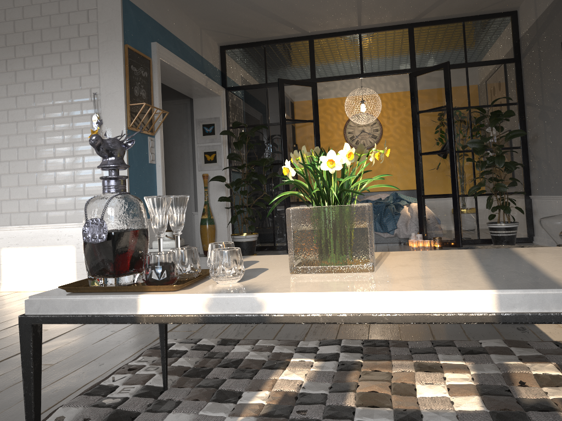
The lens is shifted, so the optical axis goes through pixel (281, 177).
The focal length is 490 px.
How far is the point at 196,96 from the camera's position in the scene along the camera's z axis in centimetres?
682

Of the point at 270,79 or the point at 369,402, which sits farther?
the point at 270,79

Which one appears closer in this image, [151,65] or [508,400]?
[508,400]

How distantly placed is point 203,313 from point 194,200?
20.6ft

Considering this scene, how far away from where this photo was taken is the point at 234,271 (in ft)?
3.80

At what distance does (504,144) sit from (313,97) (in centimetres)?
257

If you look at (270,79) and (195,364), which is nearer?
(195,364)

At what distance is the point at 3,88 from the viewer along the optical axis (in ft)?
14.9

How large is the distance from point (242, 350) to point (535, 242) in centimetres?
505

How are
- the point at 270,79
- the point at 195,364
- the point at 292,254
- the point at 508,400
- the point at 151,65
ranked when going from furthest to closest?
the point at 270,79 > the point at 151,65 > the point at 195,364 > the point at 508,400 > the point at 292,254

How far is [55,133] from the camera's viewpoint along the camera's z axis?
4407mm

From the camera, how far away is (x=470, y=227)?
6315 millimetres

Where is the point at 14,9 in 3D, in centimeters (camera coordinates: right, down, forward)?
(-249, -158, 454)

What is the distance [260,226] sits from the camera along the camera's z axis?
6880mm

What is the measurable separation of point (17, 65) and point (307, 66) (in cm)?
368

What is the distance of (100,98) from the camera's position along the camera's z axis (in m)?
4.33

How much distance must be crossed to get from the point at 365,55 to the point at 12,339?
5.41 meters

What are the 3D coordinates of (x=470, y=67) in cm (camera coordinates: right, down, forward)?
(249, -144, 639)

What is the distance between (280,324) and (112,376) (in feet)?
3.39

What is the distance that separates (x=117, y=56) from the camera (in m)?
4.31

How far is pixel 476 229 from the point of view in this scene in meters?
6.30

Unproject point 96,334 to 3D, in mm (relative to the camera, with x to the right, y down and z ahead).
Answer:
(-1044, 890, 2744)

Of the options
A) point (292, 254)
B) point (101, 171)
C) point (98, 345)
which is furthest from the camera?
point (101, 171)
